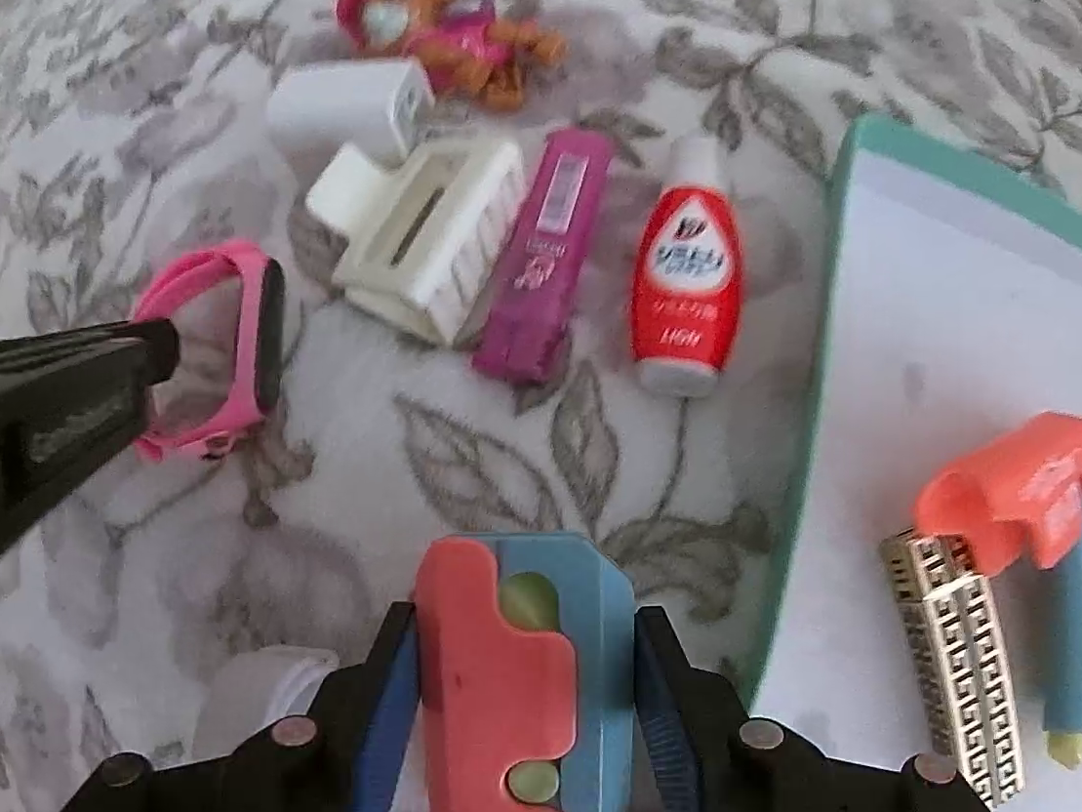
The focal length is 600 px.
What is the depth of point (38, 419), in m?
0.056
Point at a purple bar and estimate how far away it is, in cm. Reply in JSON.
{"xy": [539, 268], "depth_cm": 15.1}
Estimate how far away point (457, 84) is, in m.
0.161
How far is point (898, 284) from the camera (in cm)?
14.3
